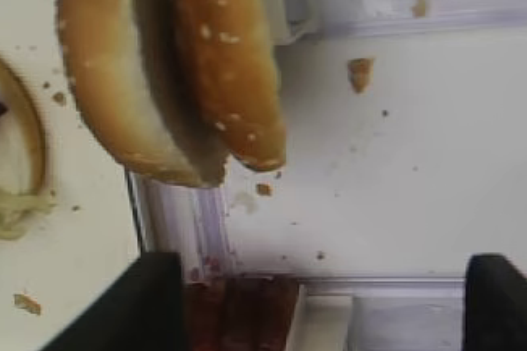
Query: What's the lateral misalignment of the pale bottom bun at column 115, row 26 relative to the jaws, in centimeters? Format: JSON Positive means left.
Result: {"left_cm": 5.4}
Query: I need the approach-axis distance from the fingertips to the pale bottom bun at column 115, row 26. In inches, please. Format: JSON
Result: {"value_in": 3.9}
